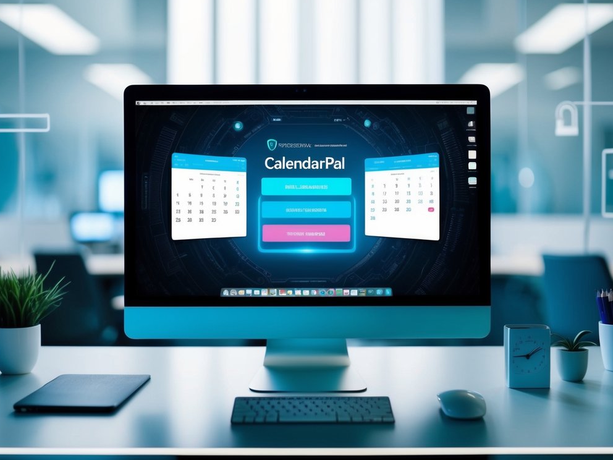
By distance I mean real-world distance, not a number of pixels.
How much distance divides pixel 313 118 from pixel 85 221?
3.66 metres

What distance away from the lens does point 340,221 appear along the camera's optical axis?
1148 mm

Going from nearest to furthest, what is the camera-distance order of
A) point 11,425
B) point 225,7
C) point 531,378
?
point 11,425 < point 531,378 < point 225,7

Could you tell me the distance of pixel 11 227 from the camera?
379 centimetres

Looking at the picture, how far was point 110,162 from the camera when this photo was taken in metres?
4.45

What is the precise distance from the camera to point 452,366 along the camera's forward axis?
128 cm

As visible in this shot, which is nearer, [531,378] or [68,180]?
[531,378]

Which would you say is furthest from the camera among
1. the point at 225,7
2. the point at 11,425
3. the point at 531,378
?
the point at 225,7

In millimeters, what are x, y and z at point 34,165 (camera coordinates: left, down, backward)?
(1926, -457, -3823)

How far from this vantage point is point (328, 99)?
1.17 m

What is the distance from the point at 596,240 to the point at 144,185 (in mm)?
3540

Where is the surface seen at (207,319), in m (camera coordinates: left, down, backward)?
(0.21, 0.19, -1.13)

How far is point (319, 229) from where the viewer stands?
1144 millimetres

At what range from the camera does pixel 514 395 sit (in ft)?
3.44

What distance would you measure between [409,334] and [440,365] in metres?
0.23

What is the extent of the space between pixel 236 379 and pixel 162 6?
135 inches

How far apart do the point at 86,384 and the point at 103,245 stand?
3564 millimetres

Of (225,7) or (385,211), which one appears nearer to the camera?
(385,211)

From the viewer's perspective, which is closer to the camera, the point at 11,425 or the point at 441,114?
the point at 11,425

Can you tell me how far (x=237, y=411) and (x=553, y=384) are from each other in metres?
0.67

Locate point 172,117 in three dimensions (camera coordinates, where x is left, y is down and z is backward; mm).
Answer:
(287, -240, -1155)

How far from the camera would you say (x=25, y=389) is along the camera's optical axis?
110 centimetres

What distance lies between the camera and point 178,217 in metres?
1.14
